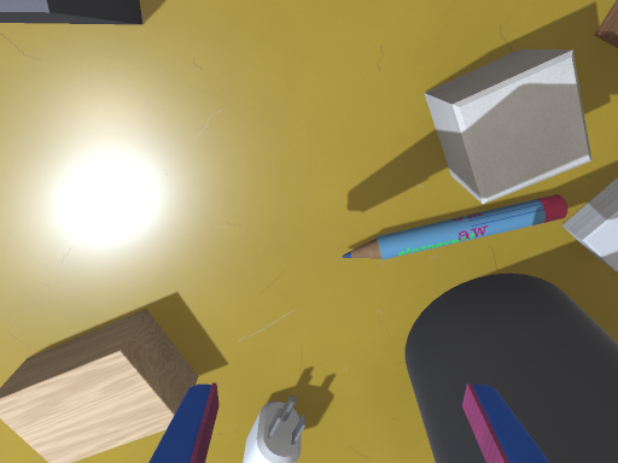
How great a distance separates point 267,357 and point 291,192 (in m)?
0.094

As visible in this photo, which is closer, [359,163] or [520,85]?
[520,85]

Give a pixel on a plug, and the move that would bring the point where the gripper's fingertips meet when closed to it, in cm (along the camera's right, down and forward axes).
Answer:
(273,439), offset (-2.7, 5.7, 8.4)

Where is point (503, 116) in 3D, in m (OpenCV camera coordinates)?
(0.061, -0.036, 0.125)

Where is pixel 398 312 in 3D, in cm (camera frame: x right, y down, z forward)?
(4.5, 4.1, 20.1)

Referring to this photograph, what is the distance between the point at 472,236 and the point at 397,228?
3.2 centimetres

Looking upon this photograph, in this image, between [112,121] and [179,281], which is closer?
[112,121]

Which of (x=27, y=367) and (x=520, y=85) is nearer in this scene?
(x=520, y=85)

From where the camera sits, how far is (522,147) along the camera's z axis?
13.0 cm

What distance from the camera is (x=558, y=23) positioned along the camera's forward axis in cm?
14.7

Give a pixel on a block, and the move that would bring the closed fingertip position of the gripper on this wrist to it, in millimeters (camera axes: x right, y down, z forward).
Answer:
(97, 390), offset (-105, 25, 65)

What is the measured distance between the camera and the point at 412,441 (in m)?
0.240

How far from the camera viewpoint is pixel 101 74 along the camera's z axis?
155mm

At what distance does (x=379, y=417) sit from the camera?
0.232m

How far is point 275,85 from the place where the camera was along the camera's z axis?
0.156 meters

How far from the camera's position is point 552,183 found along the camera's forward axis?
0.568 ft

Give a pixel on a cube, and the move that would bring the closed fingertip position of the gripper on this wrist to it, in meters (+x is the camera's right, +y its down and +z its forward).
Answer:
[512,122], offset (0.054, -0.081, 0.010)

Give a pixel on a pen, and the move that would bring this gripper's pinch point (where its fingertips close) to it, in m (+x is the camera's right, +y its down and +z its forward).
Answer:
(464, 228), offset (0.056, -0.048, 0.054)

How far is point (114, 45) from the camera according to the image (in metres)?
0.150

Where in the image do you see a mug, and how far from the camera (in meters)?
[522,362], 0.144 meters

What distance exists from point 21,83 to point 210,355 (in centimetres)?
14.8

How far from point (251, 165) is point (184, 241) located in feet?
0.160
